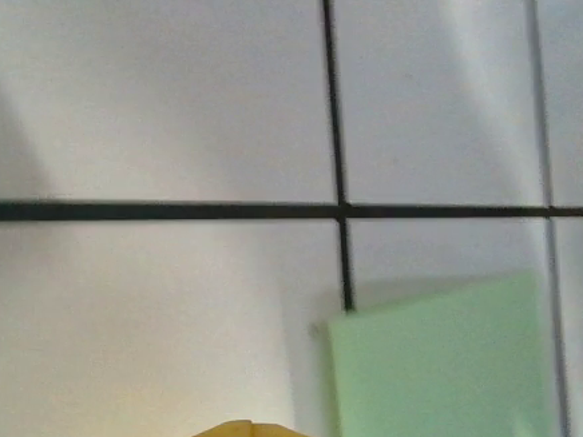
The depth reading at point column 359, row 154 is 5 inches.
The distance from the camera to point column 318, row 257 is 5 inches.
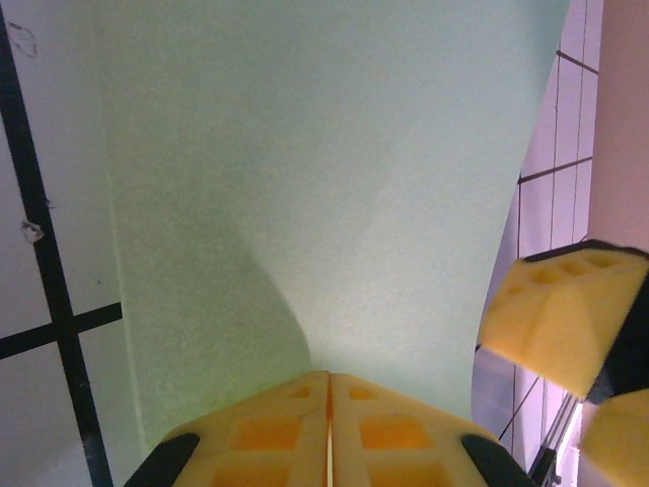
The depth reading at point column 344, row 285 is 5 inches.
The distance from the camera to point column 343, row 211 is 5 inches.
